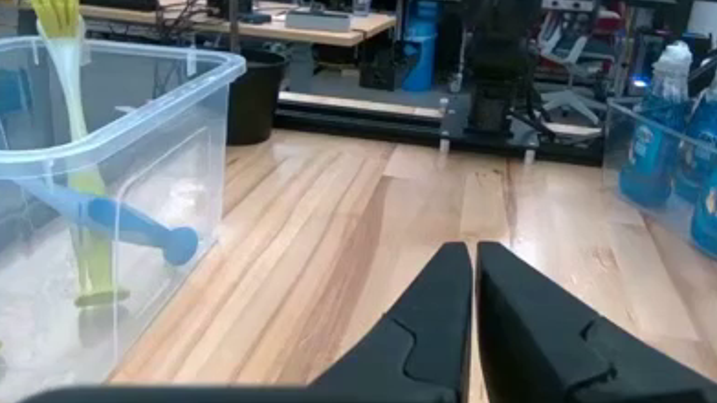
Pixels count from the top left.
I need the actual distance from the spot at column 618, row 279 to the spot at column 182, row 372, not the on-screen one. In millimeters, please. 337
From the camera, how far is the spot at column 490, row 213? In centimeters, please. 58.0
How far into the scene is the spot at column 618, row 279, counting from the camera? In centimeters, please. 47.3
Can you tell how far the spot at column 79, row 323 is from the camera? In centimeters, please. 32.4
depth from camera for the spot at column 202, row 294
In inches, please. 17.1
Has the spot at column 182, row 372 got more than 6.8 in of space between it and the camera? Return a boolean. True
